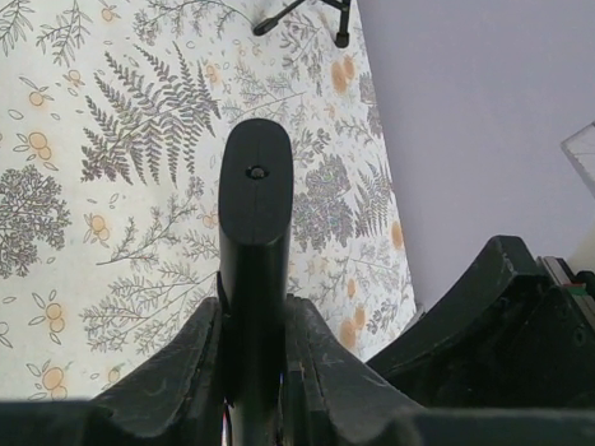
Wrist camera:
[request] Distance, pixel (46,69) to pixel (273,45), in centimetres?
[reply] 27.3
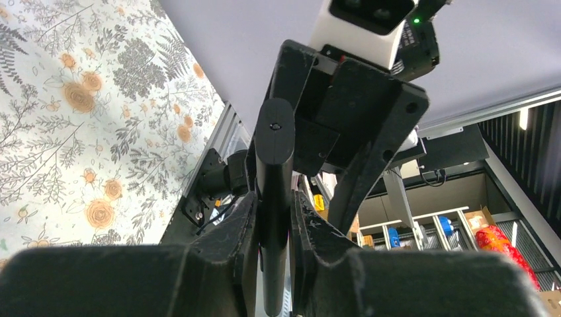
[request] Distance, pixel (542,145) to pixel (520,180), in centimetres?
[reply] 45.9
